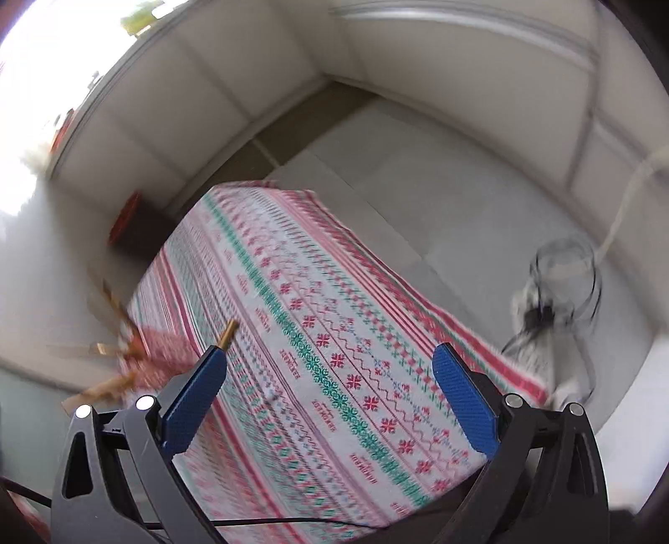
Need depth of pixel (192, 184) from the camera.
103.8 centimeters
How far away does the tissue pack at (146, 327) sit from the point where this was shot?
I can't see the tissue pack here.
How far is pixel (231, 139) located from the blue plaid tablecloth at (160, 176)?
I can't spot any blue plaid tablecloth.
Pixel (436, 437) or pixel (378, 328): which one is nearer the camera?
pixel (436, 437)
does the striped patterned tablecloth at (335, 335) sit further than 20 centimeters away from the lens
yes
